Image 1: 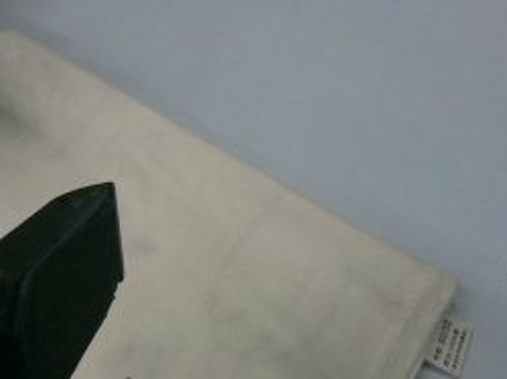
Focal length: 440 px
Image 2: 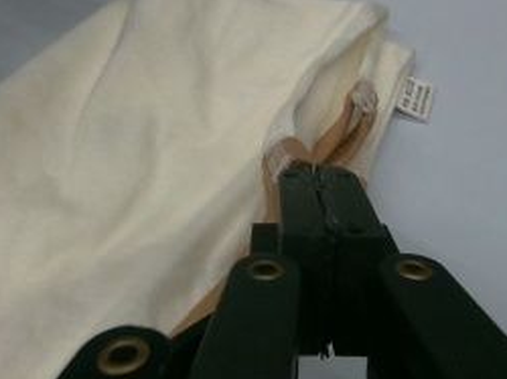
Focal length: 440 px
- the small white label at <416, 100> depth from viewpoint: 17.1 centimeters.
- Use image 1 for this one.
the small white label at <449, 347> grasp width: 1.4 centimeters.
